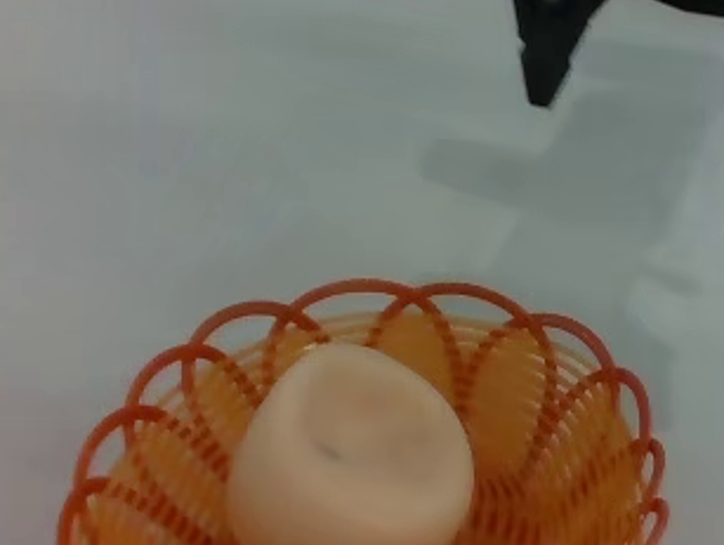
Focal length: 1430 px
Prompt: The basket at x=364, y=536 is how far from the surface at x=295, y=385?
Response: 0.044 m

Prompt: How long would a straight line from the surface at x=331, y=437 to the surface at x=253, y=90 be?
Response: 0.327 m

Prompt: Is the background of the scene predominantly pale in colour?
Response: Yes, it is pale.

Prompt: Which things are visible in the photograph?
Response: An orange-red basket, a pale rounded object, a white surface, and a dark gripper tip.

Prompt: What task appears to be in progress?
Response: The gripper appears to be either placing a pale rounded object in a basket or preparing to remove it.

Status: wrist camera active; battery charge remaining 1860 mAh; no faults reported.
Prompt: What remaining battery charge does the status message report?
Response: The reported remaining battery charge is 1860 mAh.

